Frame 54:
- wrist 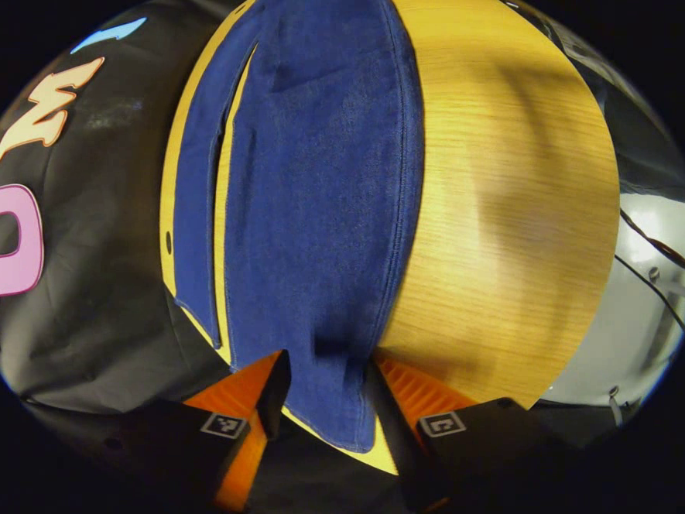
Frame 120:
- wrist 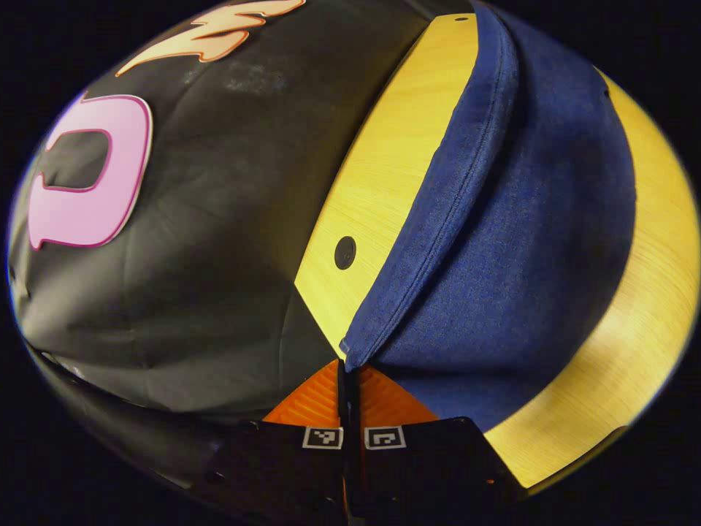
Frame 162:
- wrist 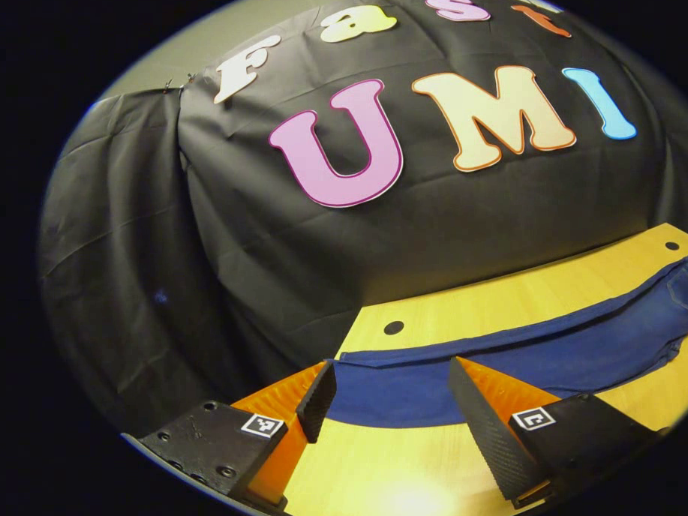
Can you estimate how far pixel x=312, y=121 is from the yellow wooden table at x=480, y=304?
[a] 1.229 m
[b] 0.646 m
[b]

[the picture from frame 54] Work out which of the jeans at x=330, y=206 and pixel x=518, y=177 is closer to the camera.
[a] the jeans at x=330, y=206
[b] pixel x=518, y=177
[b]

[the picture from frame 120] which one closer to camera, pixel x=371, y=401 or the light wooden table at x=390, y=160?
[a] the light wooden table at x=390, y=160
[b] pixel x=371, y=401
[b]

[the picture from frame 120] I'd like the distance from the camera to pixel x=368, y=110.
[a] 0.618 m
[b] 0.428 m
[b]

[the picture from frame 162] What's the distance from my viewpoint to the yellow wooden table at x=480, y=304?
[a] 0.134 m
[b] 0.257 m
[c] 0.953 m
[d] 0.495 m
[d]

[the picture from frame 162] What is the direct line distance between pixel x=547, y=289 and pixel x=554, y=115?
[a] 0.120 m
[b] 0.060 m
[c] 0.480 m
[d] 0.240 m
[c]

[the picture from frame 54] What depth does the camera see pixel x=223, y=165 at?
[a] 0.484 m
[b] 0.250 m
[b]

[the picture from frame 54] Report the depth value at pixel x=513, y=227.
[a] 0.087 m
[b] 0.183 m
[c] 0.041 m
[a]

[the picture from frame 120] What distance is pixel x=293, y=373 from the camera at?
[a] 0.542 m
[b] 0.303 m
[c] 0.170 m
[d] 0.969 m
[a]

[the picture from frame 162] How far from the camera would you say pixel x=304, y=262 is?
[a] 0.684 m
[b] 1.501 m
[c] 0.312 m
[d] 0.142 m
[a]

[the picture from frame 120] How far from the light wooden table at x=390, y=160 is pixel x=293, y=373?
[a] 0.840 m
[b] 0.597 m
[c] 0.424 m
[b]

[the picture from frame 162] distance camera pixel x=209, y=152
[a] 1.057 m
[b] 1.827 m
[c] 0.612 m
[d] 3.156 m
[c]

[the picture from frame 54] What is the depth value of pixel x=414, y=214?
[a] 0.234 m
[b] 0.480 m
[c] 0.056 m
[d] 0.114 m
[d]

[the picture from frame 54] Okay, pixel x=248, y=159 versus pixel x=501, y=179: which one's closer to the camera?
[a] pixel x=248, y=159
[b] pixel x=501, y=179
[b]

